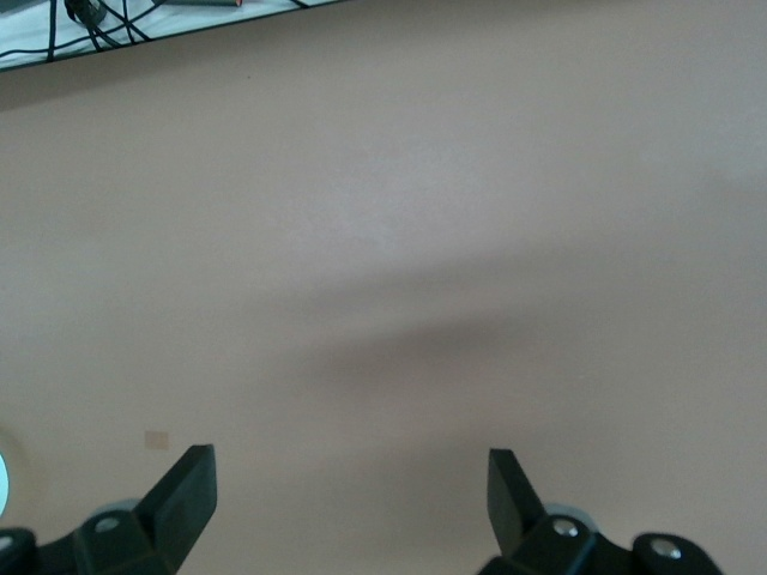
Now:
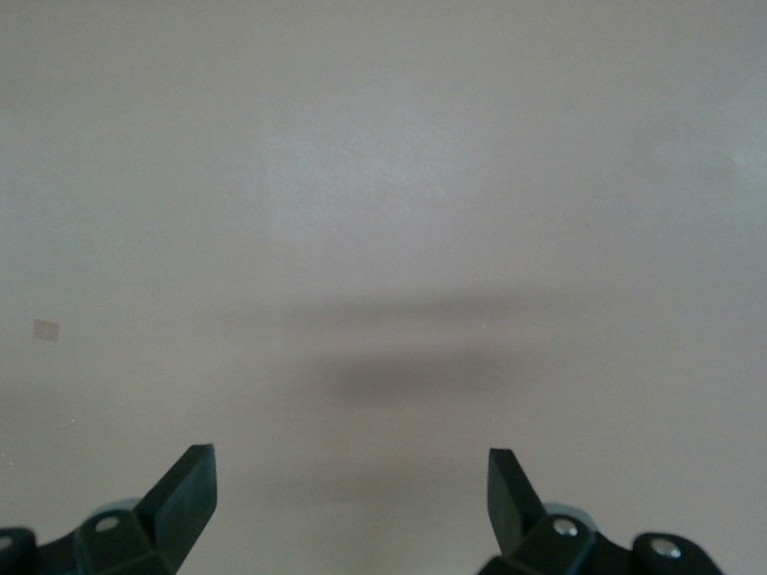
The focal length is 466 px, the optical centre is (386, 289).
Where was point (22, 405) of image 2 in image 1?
hidden
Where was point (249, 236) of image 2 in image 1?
[340, 324]
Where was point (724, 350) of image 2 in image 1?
out of view
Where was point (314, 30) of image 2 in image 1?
[376, 117]
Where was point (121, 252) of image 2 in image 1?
[219, 356]
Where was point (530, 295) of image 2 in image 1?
[624, 340]
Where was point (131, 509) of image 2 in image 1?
on the gripper
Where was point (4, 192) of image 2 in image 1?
[103, 315]
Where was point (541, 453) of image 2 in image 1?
[656, 494]
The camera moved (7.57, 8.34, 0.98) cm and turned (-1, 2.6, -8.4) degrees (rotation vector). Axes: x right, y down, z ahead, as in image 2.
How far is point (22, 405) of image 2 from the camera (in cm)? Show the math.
Same point in image 1: hidden, so can't triangulate
Depth by eye ≈ 56.9 cm
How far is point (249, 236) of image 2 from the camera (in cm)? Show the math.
Same point in image 1: (340, 324)
Lens distortion: small
With the camera's turn undone = (340, 324) rotated by (1, -2.6, 8.4) degrees = (315, 307)
Shift in y = 307 - 236 = 71 px
Pixels from centre = 307 - 289 = 18 px
Depth = (focal length × move down - pixels from centre × move ahead) / shift = (466 × 8.34 - 18 × 0.98) / 71 = (3886.44 - 17.64) / 71 = 3868.8 / 71 = 54.5 cm
